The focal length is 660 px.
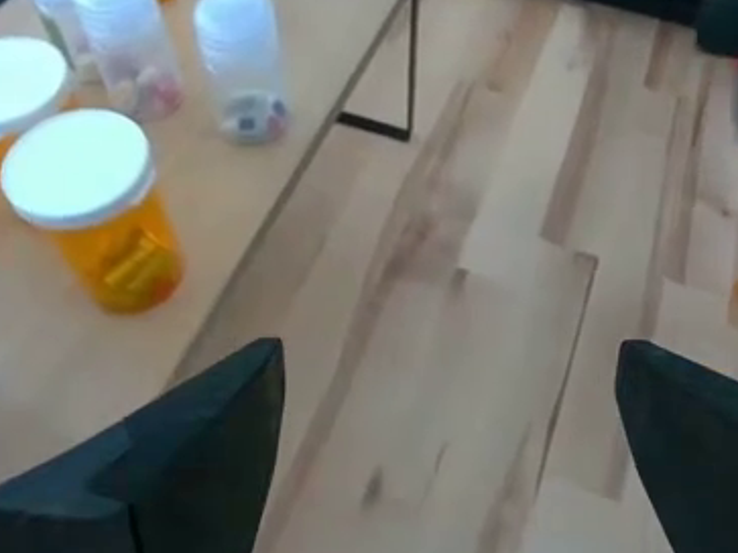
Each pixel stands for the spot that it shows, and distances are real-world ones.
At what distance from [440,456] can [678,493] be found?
29.0cm

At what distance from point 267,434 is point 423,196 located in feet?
1.252

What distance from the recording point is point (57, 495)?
60 mm

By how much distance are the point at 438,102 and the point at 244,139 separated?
0.840 feet

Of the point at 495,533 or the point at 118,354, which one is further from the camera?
the point at 495,533

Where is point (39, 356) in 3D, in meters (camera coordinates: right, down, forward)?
(-0.120, 0.029, 0.244)

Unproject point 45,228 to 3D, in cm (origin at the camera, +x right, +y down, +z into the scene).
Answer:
(-9.9, -1.5, 20.5)

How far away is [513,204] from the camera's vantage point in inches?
18.18

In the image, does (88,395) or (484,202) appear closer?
(88,395)

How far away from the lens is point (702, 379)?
8.6 centimetres

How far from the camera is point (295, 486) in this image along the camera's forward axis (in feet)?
1.185

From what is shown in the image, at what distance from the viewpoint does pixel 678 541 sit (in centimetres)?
8.8

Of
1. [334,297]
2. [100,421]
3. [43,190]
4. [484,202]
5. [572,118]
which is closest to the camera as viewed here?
[43,190]

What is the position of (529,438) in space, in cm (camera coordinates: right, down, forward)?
(9.1, 9.2, 37.4)

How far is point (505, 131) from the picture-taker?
0.499m

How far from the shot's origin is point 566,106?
51.2 cm

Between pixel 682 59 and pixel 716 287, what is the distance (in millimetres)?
227

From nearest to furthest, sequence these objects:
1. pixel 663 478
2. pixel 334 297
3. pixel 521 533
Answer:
pixel 663 478 < pixel 521 533 < pixel 334 297

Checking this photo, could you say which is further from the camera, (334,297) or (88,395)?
(334,297)

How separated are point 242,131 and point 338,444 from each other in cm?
18.2

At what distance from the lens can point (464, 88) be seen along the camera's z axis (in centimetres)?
52.3

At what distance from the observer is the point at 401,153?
1.597ft

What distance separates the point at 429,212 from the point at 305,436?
17.6 centimetres
